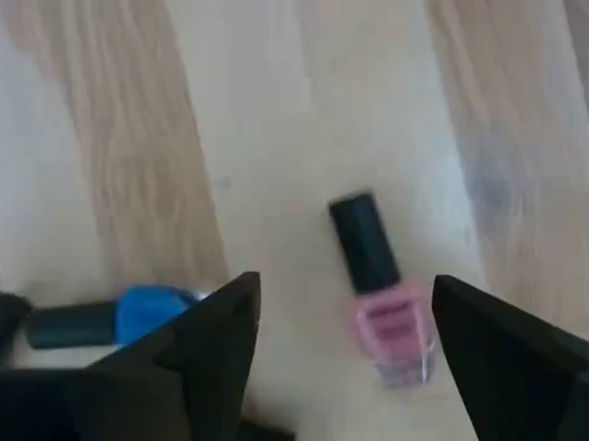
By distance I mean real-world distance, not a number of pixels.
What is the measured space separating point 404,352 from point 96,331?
0.108 metres

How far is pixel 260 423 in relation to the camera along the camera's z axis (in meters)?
0.145

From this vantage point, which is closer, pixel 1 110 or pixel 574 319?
pixel 574 319

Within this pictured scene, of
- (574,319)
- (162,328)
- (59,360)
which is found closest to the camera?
(162,328)

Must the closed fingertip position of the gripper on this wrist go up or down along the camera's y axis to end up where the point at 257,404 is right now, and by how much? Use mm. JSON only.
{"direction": "down", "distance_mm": 49}

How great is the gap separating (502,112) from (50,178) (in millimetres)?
172

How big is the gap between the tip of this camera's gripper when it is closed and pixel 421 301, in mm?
42

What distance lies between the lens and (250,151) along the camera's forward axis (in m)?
0.149

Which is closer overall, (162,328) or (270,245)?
(162,328)

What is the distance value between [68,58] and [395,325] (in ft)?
0.531

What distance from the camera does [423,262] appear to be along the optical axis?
13.9cm

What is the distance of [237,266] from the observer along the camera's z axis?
0.485ft

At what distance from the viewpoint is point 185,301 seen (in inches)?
5.54

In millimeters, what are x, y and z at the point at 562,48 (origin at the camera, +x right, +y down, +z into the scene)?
(94, -60, 134)

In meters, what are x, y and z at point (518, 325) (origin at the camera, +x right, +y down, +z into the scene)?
(0.042, 0.020, 0.073)

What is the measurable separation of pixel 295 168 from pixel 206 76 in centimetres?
4.9

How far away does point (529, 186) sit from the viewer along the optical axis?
13.4 cm

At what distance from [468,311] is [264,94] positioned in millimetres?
105

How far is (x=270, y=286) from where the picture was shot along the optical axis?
0.146 metres

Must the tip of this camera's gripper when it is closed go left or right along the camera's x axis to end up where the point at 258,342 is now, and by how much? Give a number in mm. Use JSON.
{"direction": "left", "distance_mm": 28}

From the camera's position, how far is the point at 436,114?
13.9cm

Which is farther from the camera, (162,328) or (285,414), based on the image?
(285,414)

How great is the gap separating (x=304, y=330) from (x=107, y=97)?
11.7cm

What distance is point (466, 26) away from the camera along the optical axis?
0.139 metres

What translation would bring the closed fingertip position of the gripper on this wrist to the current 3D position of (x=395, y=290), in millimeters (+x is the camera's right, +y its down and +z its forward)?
(20, 6, 28)

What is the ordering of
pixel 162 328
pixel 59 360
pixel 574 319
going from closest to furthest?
pixel 162 328 → pixel 574 319 → pixel 59 360

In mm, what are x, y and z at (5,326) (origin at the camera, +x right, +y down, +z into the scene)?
(-106, 39, 149)
